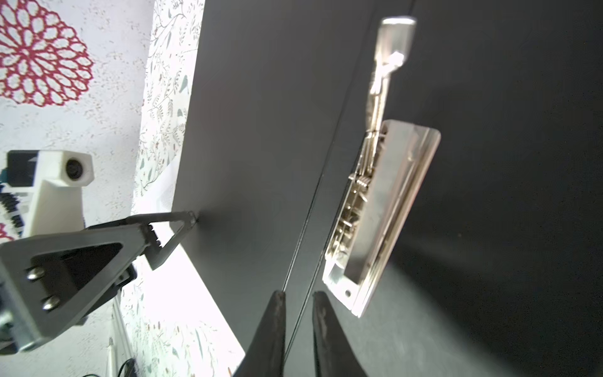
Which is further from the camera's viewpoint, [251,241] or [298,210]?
[251,241]

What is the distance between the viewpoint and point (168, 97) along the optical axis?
0.345 meters

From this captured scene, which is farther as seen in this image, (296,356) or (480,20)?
(296,356)

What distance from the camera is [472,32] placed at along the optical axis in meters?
0.090

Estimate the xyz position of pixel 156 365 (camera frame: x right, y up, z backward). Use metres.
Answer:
(-0.228, -0.271, -0.334)

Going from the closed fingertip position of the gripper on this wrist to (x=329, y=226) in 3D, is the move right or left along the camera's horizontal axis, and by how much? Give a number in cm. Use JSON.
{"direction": "right", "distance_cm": 2.0}

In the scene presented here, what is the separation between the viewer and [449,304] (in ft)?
0.299

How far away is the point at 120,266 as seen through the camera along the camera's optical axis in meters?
0.155

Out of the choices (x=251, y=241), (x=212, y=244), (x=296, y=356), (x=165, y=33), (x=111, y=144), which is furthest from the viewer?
(x=111, y=144)

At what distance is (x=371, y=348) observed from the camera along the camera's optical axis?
112mm

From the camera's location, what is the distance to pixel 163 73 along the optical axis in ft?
1.216

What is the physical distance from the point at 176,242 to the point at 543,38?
0.316 m

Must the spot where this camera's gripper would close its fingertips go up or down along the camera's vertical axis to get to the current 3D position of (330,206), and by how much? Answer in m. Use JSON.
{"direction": "up", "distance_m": 0.037}

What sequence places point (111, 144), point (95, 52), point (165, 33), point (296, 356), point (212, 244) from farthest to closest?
point (111, 144) → point (95, 52) → point (165, 33) → point (212, 244) → point (296, 356)

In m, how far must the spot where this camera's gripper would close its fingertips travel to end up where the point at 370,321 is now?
0.047

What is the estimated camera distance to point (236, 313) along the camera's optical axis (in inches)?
7.59

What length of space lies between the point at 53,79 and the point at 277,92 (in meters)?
0.525

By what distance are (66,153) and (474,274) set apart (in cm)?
31.1

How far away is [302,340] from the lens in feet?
0.465

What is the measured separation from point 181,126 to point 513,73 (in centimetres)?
34.0

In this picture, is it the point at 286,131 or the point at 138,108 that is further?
the point at 138,108

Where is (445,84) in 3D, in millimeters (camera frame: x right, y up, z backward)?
(66, 42, -96)

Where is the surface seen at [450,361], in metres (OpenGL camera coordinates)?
(0.064, -0.071, -0.090)

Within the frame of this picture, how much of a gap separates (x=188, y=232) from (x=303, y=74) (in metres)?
0.217

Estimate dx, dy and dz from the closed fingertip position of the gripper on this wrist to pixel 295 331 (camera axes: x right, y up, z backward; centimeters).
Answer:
(-0.2, -4.6, -5.2)

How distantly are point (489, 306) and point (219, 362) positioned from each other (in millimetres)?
239

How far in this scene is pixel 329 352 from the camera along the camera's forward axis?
0.061 m
